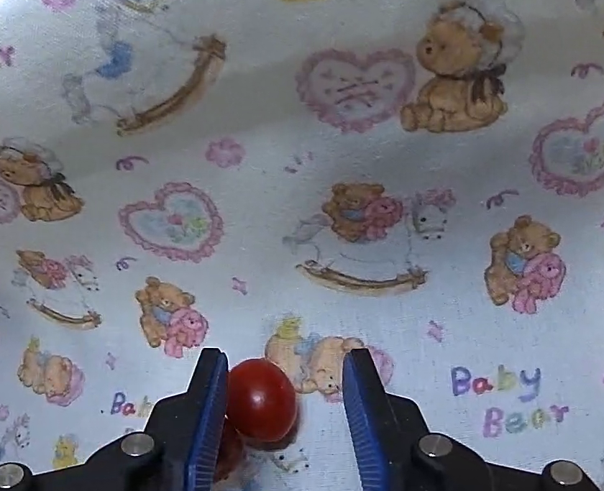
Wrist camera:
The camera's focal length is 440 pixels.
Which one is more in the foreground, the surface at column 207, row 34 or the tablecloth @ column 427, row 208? the surface at column 207, row 34
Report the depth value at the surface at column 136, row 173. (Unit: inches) 4.9 in
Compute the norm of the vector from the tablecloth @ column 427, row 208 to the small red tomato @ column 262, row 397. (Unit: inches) 3.0 in
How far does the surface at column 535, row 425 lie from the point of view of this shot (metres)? 0.113 m
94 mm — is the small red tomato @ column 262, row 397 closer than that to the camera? no
